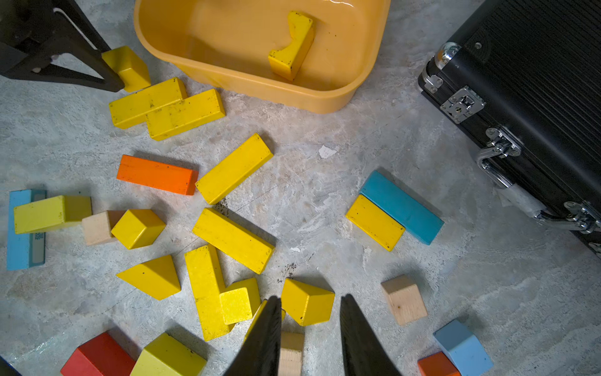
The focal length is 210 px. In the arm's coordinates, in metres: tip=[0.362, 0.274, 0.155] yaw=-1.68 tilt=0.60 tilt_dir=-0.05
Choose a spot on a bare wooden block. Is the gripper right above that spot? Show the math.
Bare wooden block: pixel (401, 291)
Where the gripper would land: (309, 252)
Error right in the image ≈ 0.091 m
Error up in the image ≈ -0.029 m
Image right, in the arm's axes = (cos(yaw), sin(yaw)) = (cos(-1.68), sin(-1.68)) = (-0.109, -0.994)
Image up, in the arm's axes = (-sin(yaw), cos(yaw)) = (0.994, -0.109)
Move = error right × image right + error up × image up = 0.091 × (-0.109, -0.994) + (-0.029) × (0.994, -0.109) = (-0.039, -0.087) m
Goal = tip + move = (0.362, 0.274) + (-0.039, -0.087) = (0.323, 0.187) m
Length of the move = √((-0.039)² + (-0.087)²) = 0.095 m
Lined up (within 0.02 m)? 0.095 ≥ 0.02, so no
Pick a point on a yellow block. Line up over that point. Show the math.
Yellow block: pixel (249, 157)
Where the gripper would land: (309, 252)
Error right in the image ≈ -0.070 m
Error up in the image ≈ 0.100 m
Image right, in the arm's axes = (cos(yaw), sin(yaw)) = (cos(-1.68), sin(-1.68)) = (-0.109, -0.994)
Image up, in the arm's axes = (-sin(yaw), cos(yaw)) = (0.994, -0.109)
Move = error right × image right + error up × image up = -0.070 × (-0.109, -0.994) + 0.100 × (0.994, -0.109) = (0.107, 0.059) m
Goal = tip + move = (0.362, 0.274) + (0.107, 0.059) = (0.469, 0.333) m
Length of the move = √(0.107² + 0.059²) = 0.122 m
Lined up to begin with (within 0.02 m)? 0.122 ≥ 0.02, so no
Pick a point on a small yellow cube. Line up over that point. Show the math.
Small yellow cube: pixel (138, 227)
Where the gripper would land: (309, 252)
Error right in the image ≈ -0.184 m
Error up in the image ≈ 0.025 m
Image right, in the arm's axes = (cos(yaw), sin(yaw)) = (cos(-1.68), sin(-1.68)) = (-0.109, -0.994)
Image up, in the arm's axes = (-sin(yaw), cos(yaw)) = (0.994, -0.109)
Move = error right × image right + error up × image up = -0.184 × (-0.109, -0.994) + 0.025 × (0.994, -0.109) = (0.045, 0.180) m
Goal = tip + move = (0.362, 0.274) + (0.045, 0.180) = (0.407, 0.454) m
Length of the move = √(0.045² + 0.180²) = 0.186 m
Lined up to begin with (within 0.02 m)? 0.186 ≥ 0.02, so no
